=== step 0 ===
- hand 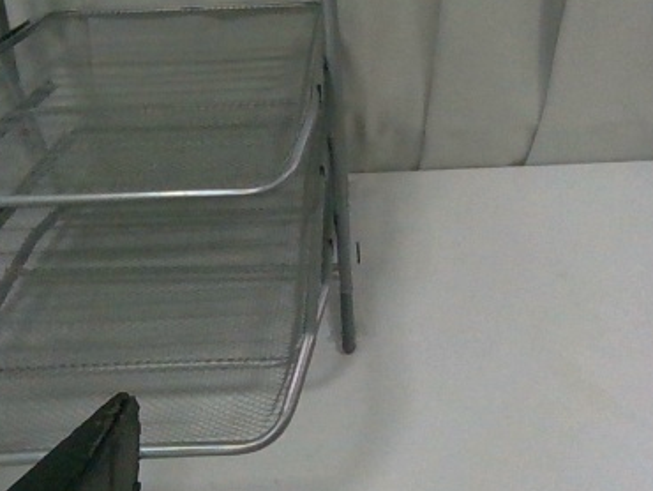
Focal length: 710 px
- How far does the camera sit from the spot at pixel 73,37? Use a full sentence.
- The distance from the camera to the spot at pixel 73,37 is 25.6 in.
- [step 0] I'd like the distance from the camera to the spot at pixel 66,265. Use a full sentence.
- The distance between the lens and the spot at pixel 66,265 is 24.6 in.
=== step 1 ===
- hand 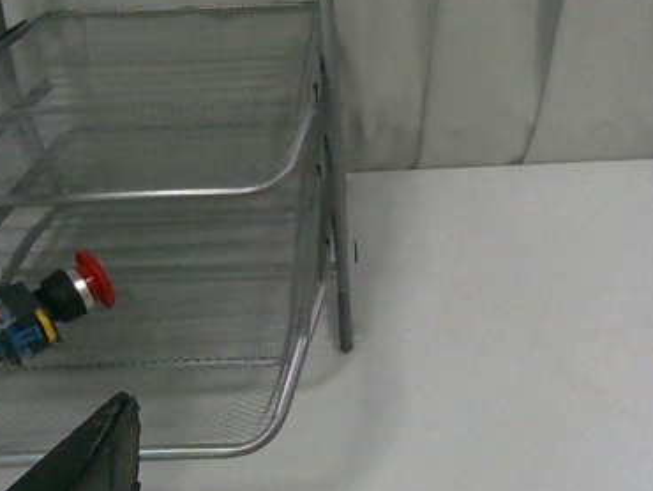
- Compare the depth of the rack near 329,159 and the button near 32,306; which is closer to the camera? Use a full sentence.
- Of the rack near 329,159 and the button near 32,306, the camera is closer to the button.
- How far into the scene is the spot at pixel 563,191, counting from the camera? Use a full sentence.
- Seen from the camera, the spot at pixel 563,191 lies at a depth of 27.8 in.
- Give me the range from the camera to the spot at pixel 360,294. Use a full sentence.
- By my estimate, the spot at pixel 360,294 is 22.5 in from the camera.
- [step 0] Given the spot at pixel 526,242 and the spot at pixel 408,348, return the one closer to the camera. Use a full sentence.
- Comparing the spot at pixel 526,242 and the spot at pixel 408,348, the smaller distance from the camera belongs to the spot at pixel 408,348.
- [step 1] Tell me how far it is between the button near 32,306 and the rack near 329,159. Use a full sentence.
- Taking depth into account, the button near 32,306 and the rack near 329,159 are 8.2 in apart.
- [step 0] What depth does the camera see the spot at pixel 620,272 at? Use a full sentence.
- Along the camera's viewing axis, the spot at pixel 620,272 is 23.1 in out.
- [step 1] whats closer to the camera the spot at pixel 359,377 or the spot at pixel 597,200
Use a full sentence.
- Looking at the spot at pixel 359,377 and the spot at pixel 597,200, what sits nearer the lens is the spot at pixel 359,377.
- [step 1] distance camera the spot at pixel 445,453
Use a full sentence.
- The distance from the camera to the spot at pixel 445,453 is 17.0 in.
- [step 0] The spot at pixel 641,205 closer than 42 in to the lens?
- Yes
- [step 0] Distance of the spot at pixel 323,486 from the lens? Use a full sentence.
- From where the picture was taken, the spot at pixel 323,486 is about 16.2 in away.
